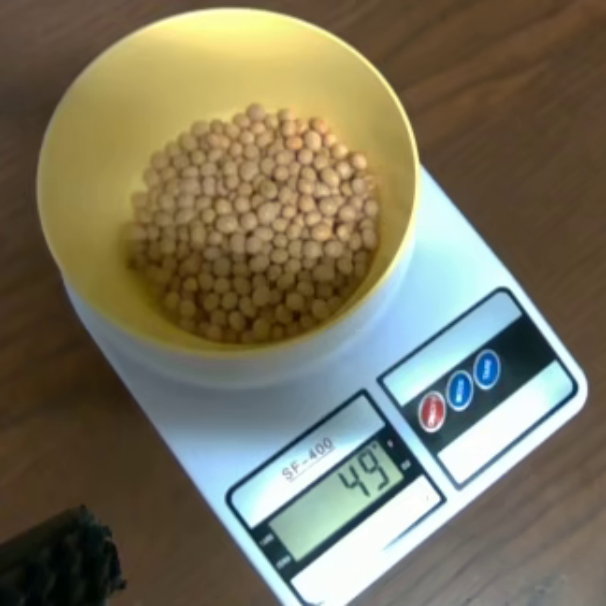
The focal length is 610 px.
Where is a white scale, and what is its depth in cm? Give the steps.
Position in the image: (337, 459)
Edge pixels: (185, 467), (486, 245)
Apparent size = sqrt((486 - 185)^2 + (467 - 245)^2) = 374 px
Actual size: about 15.1 cm
Depth = focal length * actual size / apparent size = 610 * 15.1 / 374 = 24.6 cm
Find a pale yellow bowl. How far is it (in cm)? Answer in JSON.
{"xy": [217, 58], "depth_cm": 21.5}
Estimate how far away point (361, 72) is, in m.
0.206
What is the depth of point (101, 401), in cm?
25.3
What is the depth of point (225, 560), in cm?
24.4
